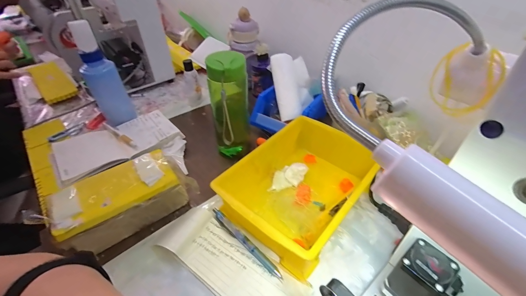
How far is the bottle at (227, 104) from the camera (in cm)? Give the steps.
Edges: (223, 50), (234, 158)
Actual size across the view ≈ 19.7 cm
Size in pixels = √((234 - 223)² + (158 - 50)²) = 109 px
Focal length ≈ 260 px
Depth = focal length × actual size / size in pixels = 260 × 19.7 / 109 = 47.0 cm
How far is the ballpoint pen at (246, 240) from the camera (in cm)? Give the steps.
Edges: (212, 210), (282, 279)
Actual size across the view ≈ 14.3 cm
Size in pixels = √((282 - 212)² + (279 - 210)²) = 98 px
Depth = focal length × actual size / size in pixels = 260 × 14.3 / 98 = 37.9 cm
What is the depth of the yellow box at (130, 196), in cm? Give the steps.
Edges: (55, 246), (192, 178)
Actual size across the view ≈ 23.0 cm
Size in pixels = √((192 - 55)² + (246 - 178)²) = 153 px
Depth = focal length × actual size / size in pixels = 260 × 23.0 / 153 = 39.1 cm
